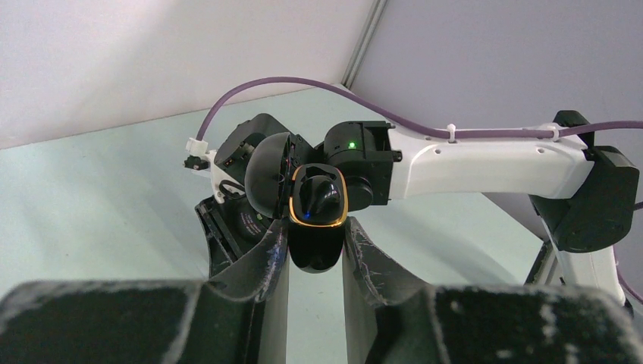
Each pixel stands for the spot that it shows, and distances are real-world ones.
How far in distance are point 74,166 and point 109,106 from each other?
0.411 ft

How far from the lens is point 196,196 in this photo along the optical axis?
54.2 centimetres

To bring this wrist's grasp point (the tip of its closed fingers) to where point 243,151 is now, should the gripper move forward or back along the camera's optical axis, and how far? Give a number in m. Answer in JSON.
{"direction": "forward", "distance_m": 0.149}

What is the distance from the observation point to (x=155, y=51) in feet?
1.845

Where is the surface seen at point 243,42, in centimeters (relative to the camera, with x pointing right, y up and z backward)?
(-16.9, 29.4, -68.0)

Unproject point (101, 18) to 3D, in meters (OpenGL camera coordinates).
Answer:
(-0.327, 0.241, -0.474)

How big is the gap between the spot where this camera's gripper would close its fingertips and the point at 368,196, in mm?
155

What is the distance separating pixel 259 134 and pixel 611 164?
0.308 meters

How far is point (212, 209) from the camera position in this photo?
1.240 ft

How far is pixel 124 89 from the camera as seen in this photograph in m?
0.567

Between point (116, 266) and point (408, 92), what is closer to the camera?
point (116, 266)

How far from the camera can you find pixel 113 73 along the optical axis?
21.16 inches

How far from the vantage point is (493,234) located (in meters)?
0.733

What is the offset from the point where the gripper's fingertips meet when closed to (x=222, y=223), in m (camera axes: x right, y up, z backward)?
(-0.115, -0.028, -0.225)

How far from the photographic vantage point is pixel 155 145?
1.944 feet

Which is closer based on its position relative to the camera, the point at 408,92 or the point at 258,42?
the point at 258,42

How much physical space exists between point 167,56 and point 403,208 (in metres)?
0.545

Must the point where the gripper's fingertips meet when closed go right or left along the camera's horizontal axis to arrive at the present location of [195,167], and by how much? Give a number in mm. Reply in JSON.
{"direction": "left", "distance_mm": 154}

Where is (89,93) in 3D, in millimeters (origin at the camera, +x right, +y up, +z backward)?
(-386, 146, -530)

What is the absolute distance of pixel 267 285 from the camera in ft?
0.243

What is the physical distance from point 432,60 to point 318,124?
359 mm

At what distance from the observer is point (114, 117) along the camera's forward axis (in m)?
0.587

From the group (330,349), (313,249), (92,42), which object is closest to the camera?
(330,349)

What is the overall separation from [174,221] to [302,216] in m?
0.437

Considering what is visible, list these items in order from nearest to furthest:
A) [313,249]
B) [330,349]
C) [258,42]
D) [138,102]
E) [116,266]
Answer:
[330,349] → [313,249] → [116,266] → [138,102] → [258,42]

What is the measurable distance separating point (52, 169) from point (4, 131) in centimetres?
8.4

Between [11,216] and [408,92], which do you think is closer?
[11,216]
